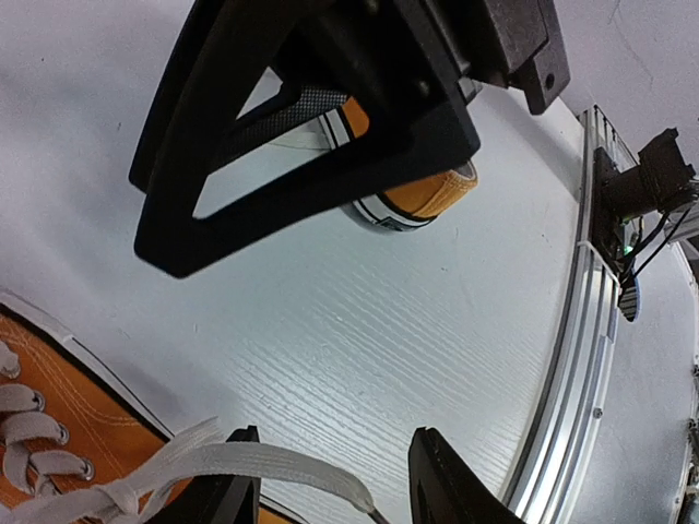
the spot at (593, 21) distance from lens: 0.377 metres
closer: the spot at (270, 347) or the spot at (186, 497): The spot at (186, 497)
the spot at (177, 320) / the spot at (593, 21) distance: 0.617 metres
the spot at (540, 108) camera distance: 0.075 metres
